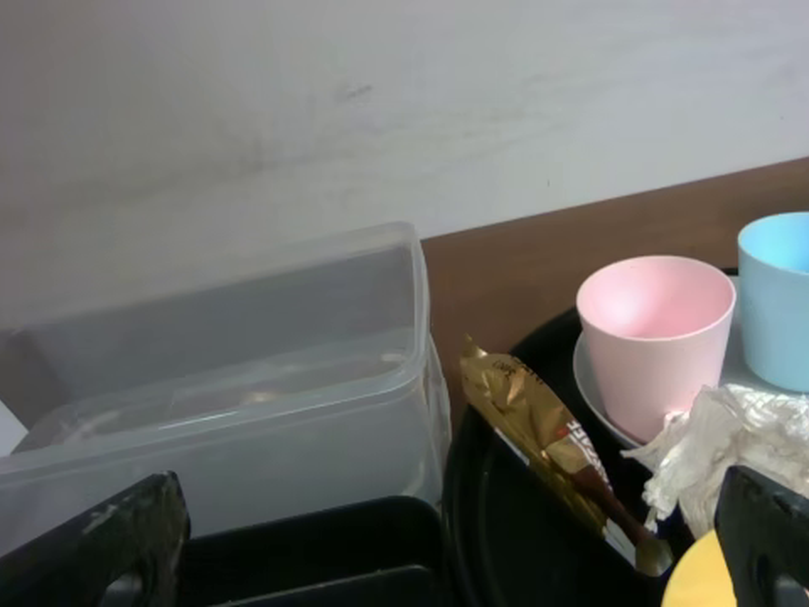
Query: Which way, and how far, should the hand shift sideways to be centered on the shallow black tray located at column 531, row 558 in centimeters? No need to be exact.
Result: Right by 4cm
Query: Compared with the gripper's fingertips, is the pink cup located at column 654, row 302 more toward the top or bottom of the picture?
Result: Top
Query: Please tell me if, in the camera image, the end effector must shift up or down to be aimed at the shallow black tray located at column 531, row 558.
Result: Down
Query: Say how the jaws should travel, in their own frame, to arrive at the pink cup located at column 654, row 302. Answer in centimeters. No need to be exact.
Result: Right by 11cm, then down by 6cm, then forward by 20cm
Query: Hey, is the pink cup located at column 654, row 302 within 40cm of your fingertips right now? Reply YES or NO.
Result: YES
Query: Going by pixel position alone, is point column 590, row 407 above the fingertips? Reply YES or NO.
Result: YES
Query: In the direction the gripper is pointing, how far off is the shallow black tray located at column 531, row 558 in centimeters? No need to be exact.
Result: Roughly 11cm
